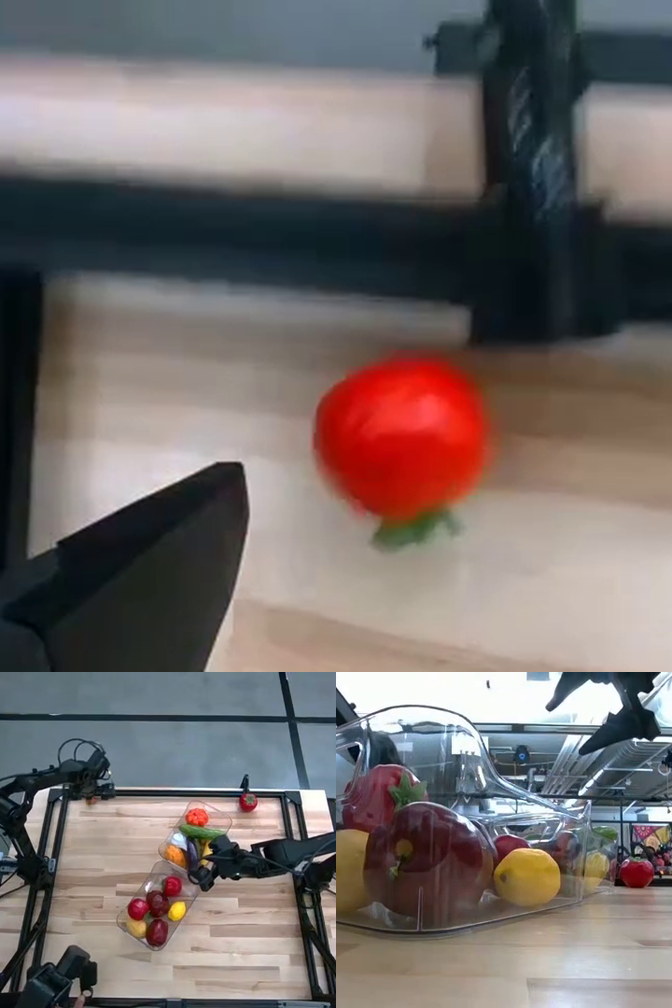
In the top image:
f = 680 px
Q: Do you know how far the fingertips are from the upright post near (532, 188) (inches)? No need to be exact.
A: 2 inches.
